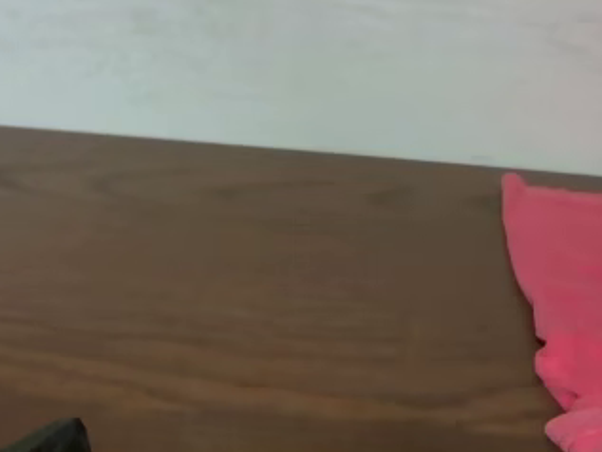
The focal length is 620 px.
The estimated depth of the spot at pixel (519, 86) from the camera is 54.9 cm.
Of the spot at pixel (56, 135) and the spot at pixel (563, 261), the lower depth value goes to the spot at pixel (563, 261).
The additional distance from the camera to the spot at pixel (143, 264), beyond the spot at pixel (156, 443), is 13.3 cm.
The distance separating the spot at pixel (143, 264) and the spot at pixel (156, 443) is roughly 15.9 cm.
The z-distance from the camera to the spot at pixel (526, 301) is 40.6 cm.
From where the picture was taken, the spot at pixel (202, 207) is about 51.1 cm away.
